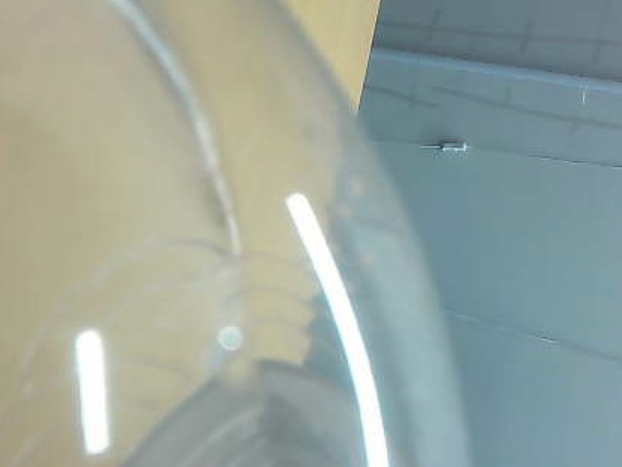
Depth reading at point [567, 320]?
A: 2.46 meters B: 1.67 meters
B
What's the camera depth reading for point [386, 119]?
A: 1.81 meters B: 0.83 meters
A
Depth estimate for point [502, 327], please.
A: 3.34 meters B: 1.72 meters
B
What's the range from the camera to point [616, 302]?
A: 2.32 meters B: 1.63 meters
B
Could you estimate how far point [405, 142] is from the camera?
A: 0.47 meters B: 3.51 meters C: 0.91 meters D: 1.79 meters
D
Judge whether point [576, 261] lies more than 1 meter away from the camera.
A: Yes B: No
A
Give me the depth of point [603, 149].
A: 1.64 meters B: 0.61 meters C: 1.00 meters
A
